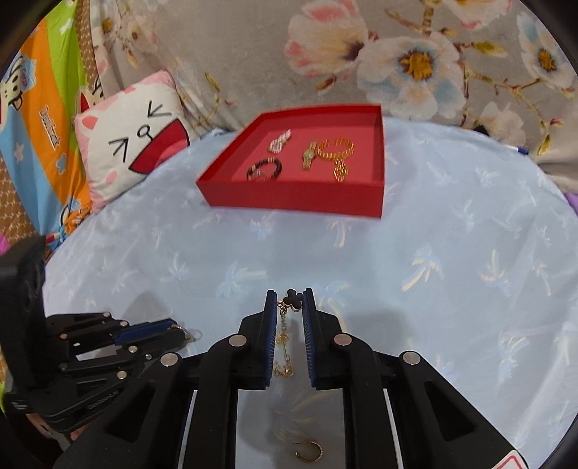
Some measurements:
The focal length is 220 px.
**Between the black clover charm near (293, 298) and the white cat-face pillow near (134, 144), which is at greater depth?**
the white cat-face pillow

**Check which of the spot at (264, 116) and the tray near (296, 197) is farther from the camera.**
the spot at (264, 116)

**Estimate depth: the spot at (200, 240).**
~263 millimeters

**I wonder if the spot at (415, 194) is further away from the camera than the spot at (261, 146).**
no

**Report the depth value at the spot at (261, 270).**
~213 millimeters

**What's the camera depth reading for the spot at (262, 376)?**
~65 millimeters

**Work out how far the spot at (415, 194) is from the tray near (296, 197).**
~149 millimeters

